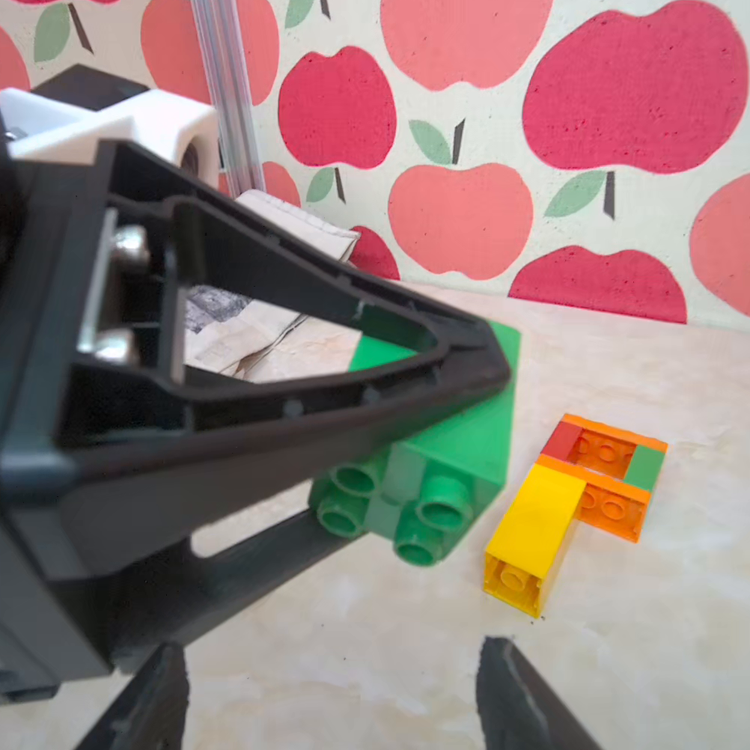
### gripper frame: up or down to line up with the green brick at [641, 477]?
Down.

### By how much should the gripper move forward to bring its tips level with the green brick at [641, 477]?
Approx. 18.7 centimeters.

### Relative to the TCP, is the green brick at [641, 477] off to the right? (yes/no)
yes

